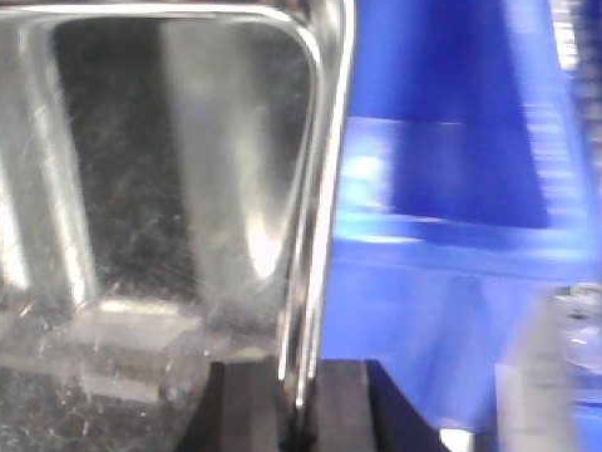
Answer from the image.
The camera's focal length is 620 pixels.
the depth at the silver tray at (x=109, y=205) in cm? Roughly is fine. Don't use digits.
Twenty centimetres
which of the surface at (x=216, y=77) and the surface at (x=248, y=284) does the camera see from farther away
The surface at (x=216, y=77)
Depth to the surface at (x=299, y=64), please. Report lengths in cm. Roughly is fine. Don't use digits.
Twenty-one centimetres
